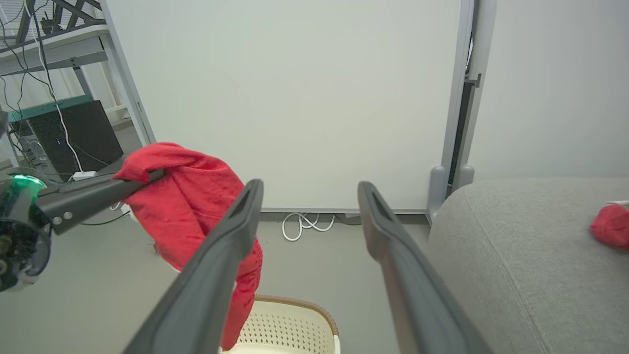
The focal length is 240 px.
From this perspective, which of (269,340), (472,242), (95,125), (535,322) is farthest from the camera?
(95,125)

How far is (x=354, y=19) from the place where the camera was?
0.585 m

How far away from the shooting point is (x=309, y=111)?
712 millimetres

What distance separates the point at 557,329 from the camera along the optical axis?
0.683ft

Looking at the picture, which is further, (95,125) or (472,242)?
(95,125)

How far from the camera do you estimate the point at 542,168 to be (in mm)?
674

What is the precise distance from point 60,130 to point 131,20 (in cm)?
124.6

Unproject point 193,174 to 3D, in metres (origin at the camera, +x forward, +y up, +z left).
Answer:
(0.193, 0.001, 0.096)

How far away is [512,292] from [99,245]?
1.297m

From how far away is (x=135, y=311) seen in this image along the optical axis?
0.663 m

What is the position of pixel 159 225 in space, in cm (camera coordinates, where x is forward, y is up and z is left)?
(18.5, -3.9, 11.9)

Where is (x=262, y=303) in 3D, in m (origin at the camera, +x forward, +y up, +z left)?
(0.490, -0.264, 0.104)

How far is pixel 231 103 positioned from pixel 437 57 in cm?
58.8

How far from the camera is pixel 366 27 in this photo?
1.929 ft

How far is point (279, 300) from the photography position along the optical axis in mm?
477

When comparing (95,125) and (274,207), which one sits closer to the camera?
(274,207)

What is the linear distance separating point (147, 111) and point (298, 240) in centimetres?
68.2

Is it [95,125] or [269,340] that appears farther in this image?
[95,125]

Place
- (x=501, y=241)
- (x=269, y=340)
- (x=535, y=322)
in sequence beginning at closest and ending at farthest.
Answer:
(x=535, y=322)
(x=501, y=241)
(x=269, y=340)

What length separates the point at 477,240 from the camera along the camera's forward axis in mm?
344

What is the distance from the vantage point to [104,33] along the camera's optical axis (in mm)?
753

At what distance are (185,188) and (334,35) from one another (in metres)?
0.575

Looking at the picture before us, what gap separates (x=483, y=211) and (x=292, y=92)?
547mm
